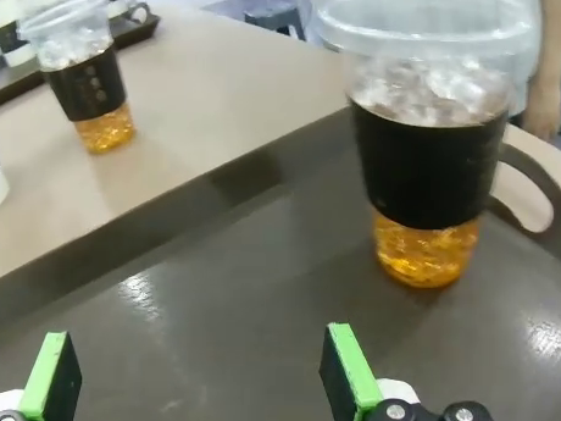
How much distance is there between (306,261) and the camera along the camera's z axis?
0.891 feet

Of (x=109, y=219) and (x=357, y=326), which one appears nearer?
(x=357, y=326)

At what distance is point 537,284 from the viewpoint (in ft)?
0.754

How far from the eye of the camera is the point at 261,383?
0.213 meters

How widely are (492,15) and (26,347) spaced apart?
1.002ft

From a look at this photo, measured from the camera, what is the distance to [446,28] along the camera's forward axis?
14.0 centimetres

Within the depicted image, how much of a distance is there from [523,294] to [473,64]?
0.147 meters

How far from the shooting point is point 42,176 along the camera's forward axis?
408mm

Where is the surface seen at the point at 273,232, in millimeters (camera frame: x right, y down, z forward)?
(-4, 15, 295)

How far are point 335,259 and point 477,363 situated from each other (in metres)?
0.106

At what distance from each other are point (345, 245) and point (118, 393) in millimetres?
161

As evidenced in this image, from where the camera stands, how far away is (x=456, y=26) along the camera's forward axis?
13.9cm

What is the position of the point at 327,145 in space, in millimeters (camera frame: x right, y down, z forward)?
(38, -51, 348)

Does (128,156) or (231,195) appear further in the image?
(128,156)

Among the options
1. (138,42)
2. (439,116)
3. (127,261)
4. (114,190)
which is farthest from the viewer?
(138,42)

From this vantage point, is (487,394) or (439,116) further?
(487,394)

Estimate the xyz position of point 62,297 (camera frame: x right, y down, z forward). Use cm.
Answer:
(-14.7, 6.0, 27.2)

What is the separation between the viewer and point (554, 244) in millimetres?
245

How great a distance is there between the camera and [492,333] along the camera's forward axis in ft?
0.698

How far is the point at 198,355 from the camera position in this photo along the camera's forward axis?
0.753 ft

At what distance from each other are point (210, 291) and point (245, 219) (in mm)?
65

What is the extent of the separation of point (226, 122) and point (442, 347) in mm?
298

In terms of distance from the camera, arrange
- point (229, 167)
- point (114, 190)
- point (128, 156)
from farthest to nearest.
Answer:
point (128, 156)
point (114, 190)
point (229, 167)
